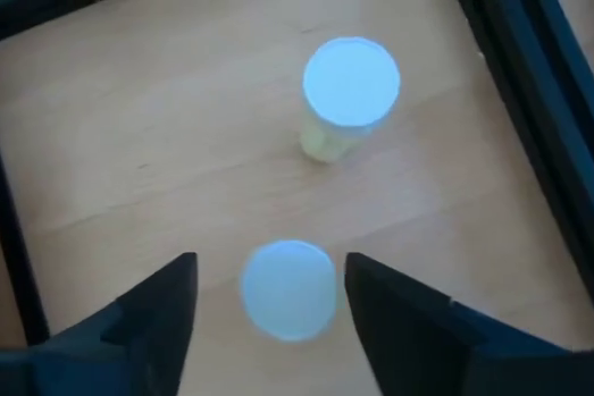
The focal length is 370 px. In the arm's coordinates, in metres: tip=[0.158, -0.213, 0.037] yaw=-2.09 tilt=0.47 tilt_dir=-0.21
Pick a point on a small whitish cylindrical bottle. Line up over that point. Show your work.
Small whitish cylindrical bottle: at (352, 79)
Where the gripper would land: (279, 260)
Error right in the picture: about 0.021 m
Error up in the picture: about 0.050 m
Picture right, in the arm's axes = (cos(yaw), sin(yaw)) = (cos(-2.09), sin(-2.09)) = (-0.496, -0.868)
Picture up, in the arm's axes = (-sin(yaw), cos(yaw)) = (0.868, -0.496)
Move = error right * picture right + error up * picture up = 0.021 * (-0.496, -0.868) + 0.050 * (0.868, -0.496) = (0.033, -0.043) m
New position = tip + move = (0.158, -0.213) + (0.033, -0.043) = (0.191, -0.256) m
Length of the move = sqrt(0.033^2 + (-0.043)^2) = 0.054 m
Lined up already (within 0.02 m)? 0.054 >= 0.02, so no
